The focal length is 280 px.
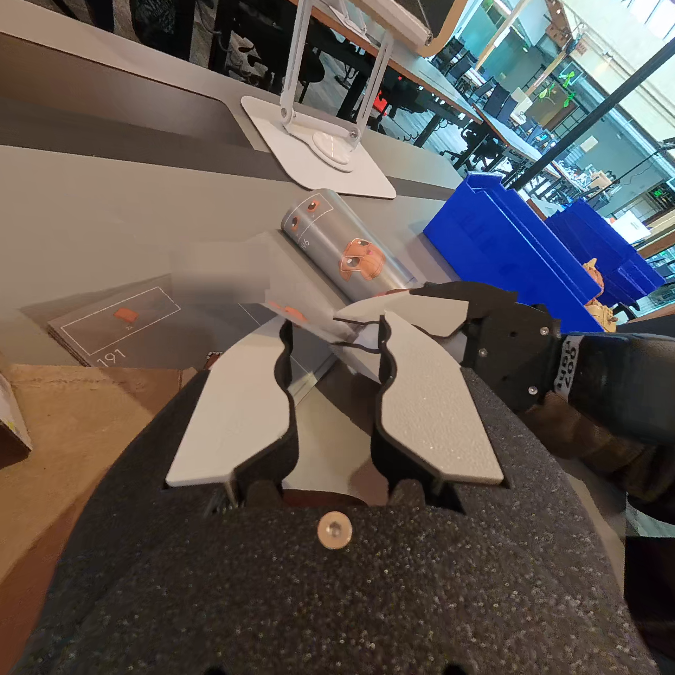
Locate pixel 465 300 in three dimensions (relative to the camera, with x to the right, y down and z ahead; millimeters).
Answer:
(87, -25, 193)

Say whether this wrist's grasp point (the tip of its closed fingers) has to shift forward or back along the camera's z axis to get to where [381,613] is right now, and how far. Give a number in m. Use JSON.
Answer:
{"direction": "back", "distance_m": 0.103}

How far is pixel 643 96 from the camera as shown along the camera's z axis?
4514mm

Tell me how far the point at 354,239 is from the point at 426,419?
213 mm

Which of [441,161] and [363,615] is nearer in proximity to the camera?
[363,615]

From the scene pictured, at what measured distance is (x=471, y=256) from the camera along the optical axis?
43.5 cm

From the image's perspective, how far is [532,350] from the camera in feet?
0.62

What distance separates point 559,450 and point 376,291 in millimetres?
245

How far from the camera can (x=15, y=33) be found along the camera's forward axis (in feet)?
0.76

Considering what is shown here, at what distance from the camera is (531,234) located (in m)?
0.53

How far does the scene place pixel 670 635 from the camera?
260 millimetres

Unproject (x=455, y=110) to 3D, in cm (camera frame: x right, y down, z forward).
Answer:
(109.6, -211.1, 263.8)

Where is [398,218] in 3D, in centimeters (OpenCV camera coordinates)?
(9.8, -19.0, 45.0)

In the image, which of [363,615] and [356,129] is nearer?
[363,615]

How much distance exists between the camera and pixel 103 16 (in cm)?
141.8

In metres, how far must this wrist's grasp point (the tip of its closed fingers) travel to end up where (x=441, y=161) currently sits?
0.83

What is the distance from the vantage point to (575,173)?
191.32 inches

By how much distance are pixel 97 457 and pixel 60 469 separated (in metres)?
0.01

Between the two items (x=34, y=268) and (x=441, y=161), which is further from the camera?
(x=441, y=161)

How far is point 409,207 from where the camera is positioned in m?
0.49

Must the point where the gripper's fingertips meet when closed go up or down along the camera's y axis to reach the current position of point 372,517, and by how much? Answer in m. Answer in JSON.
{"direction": "down", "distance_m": 0.042}

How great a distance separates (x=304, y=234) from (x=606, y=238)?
3.177ft

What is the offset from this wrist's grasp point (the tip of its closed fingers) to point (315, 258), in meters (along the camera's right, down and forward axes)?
(-0.019, -0.065, 0.122)

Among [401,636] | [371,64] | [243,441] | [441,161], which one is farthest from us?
[371,64]

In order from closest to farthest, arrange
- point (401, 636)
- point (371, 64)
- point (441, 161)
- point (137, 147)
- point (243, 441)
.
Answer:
point (401, 636)
point (243, 441)
point (137, 147)
point (441, 161)
point (371, 64)

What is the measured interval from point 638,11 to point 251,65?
6.47 meters

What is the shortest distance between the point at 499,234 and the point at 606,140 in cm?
703.1
